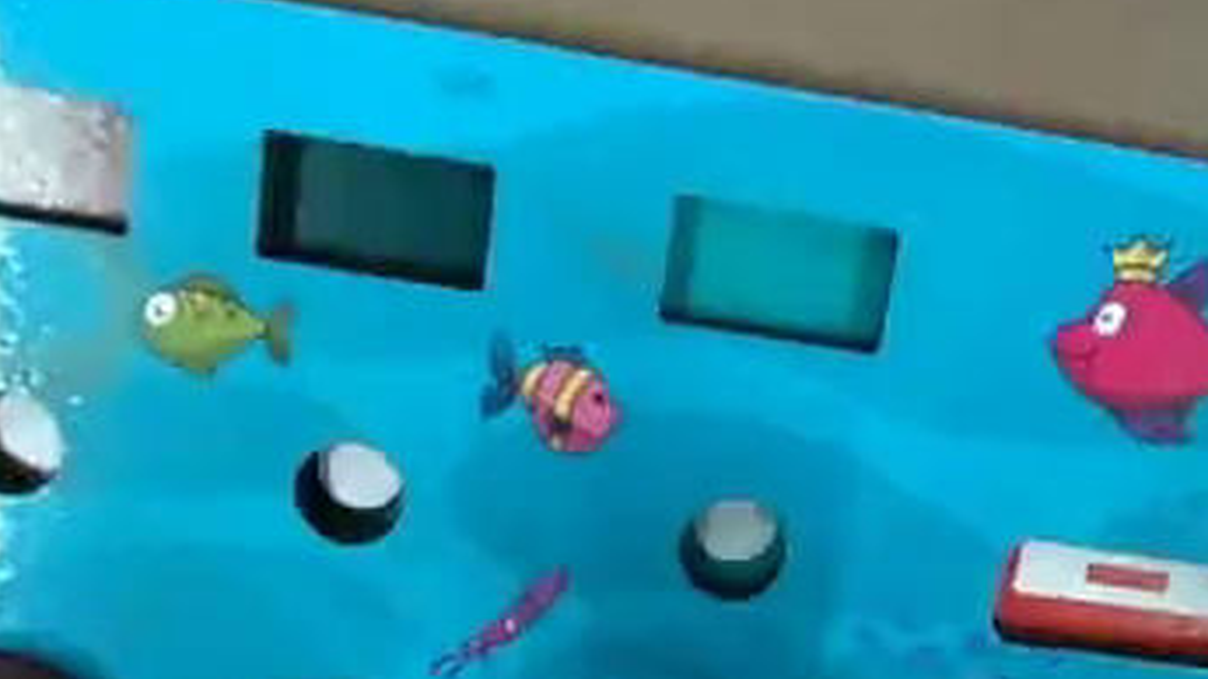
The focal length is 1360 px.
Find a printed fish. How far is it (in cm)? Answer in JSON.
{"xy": [561, 393], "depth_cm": 16.0}
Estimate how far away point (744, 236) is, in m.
0.16
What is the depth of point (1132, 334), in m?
0.16
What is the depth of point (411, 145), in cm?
15.3
